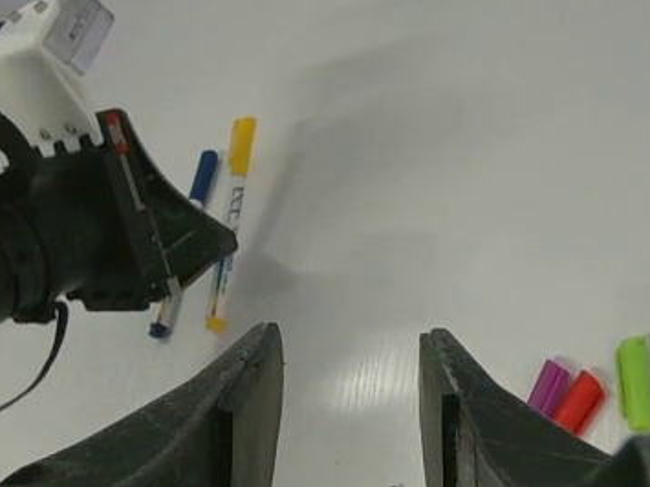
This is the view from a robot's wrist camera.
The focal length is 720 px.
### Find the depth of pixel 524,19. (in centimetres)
46.0 centimeters

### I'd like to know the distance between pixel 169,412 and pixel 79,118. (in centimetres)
27.5 centimeters

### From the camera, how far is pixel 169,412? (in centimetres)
9.8 centimeters

